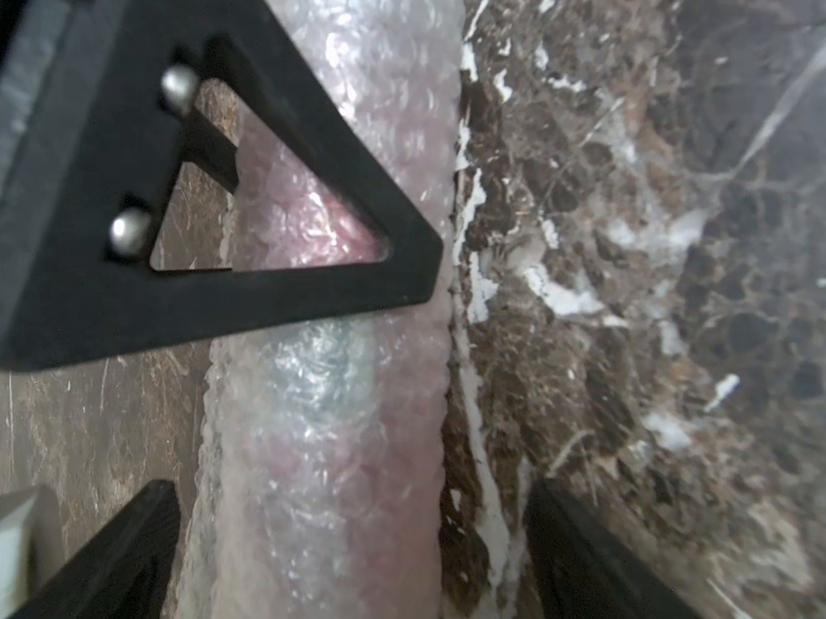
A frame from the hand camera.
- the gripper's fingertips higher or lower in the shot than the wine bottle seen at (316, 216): Lower.
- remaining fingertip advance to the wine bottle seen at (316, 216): 0.028 metres.
